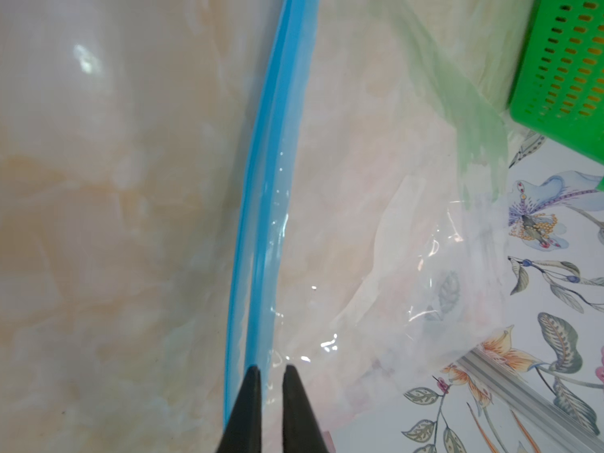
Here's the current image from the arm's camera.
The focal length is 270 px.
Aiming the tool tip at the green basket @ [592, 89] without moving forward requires 8.6 inches to the right and 3.4 inches up.
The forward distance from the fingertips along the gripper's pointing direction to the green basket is 5.9 inches.
